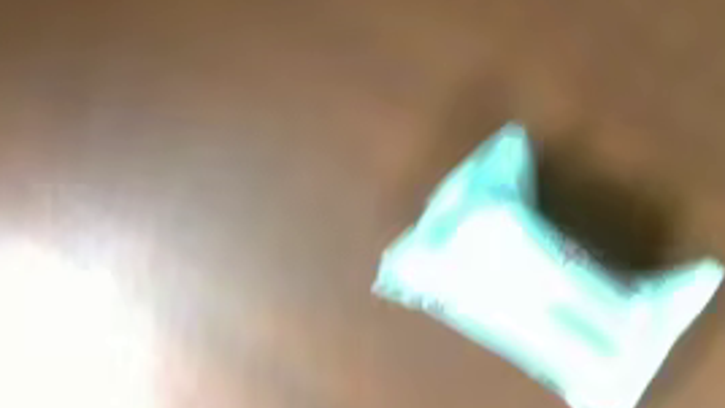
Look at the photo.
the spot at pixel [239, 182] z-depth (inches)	17.5
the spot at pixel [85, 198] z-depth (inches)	18.7
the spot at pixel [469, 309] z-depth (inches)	15.0
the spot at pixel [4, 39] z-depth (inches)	19.2
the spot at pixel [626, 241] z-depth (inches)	15.0
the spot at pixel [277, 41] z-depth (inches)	17.2
